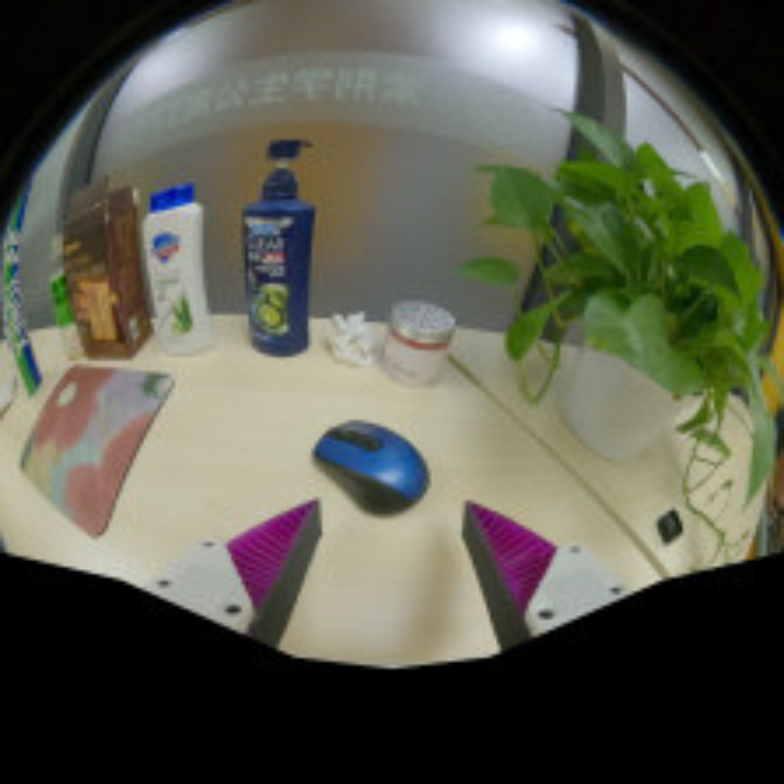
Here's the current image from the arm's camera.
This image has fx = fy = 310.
Prompt: Estimate the offset from the camera to the leafy plant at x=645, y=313 in centimeters, expressed along x right, y down, z forward.
Response: (13.3, -4.1, 11.4)

Prompt: Using a camera-centered coordinate system with x right, y down, z forward, where is the small dark mouse, in centimeters?
Response: (-1.1, 5.2, 20.6)

